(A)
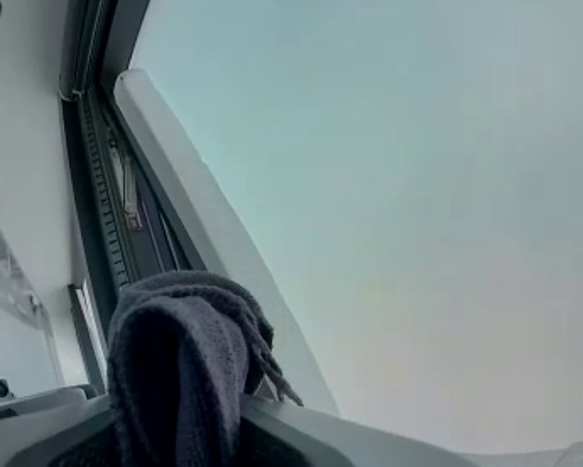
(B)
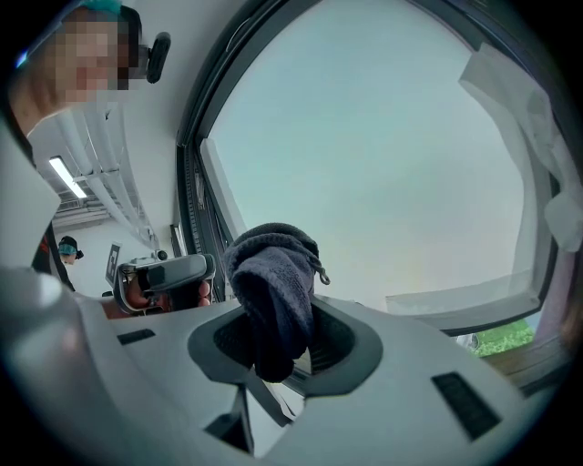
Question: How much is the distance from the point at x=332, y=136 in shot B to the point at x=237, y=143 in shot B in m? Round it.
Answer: 0.30 meters

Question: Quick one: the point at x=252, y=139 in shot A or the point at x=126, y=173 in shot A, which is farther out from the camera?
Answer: The point at x=126, y=173 in shot A

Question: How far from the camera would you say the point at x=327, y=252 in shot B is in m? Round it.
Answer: 0.29 meters

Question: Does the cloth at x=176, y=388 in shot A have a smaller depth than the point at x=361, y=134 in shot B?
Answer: Yes

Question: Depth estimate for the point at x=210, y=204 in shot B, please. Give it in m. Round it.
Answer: 0.48 meters

